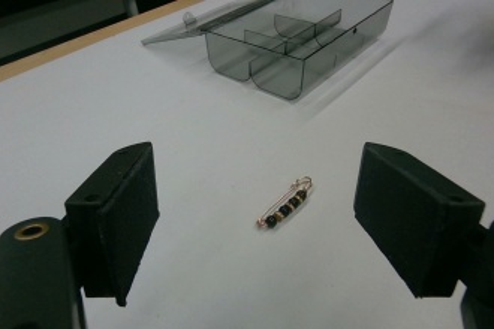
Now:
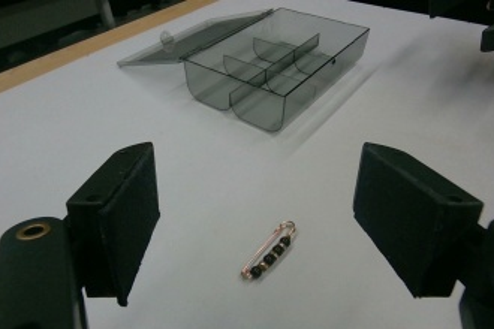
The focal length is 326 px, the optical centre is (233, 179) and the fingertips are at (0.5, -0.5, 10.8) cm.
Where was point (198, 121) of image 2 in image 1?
[216, 93]
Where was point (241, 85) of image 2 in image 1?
[262, 55]
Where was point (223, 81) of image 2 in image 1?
[245, 55]
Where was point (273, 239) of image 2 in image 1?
[289, 193]
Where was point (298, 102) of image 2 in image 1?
[318, 72]
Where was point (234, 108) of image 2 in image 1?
[254, 78]
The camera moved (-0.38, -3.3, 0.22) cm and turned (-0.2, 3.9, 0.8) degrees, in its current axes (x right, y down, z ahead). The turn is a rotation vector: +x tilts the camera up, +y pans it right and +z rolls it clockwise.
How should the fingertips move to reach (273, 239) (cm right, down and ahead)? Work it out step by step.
Match in image 1: (289, 193)
Lens distortion: small
With the camera's turn undone = (289, 193) rotated by (0.2, -3.9, -0.8) degrees = (267, 191)
Disparity in y = 191 - 239 = -48 px
Pixels from centre = 191 - 179 = 12 px
Depth = (focal length * move down - pixels from centre * move ahead) / disparity = (326 * (-3.3) - 12 * 0.22) / (-48) = (-1075.8 - 2.64) / (-48) = -1078.44 / (-48) = 22.5 cm
Right of the camera = (x - centre x) * depth / focal length = (273 - 233) * 22.5 / 326 = 2.8 cm
Down from the camera = (y - centre y) * depth / focal length = (239 - 179) * 22.5 / 326 = 4.1 cm
From the fingertips = (right, down, depth) - fingertips = (2.8, 4.1, 22.5) - (0.5, -0.5, 10.8) = (2.3, 4.6, 11.7) cm
Is that point where the fingertips would close? no
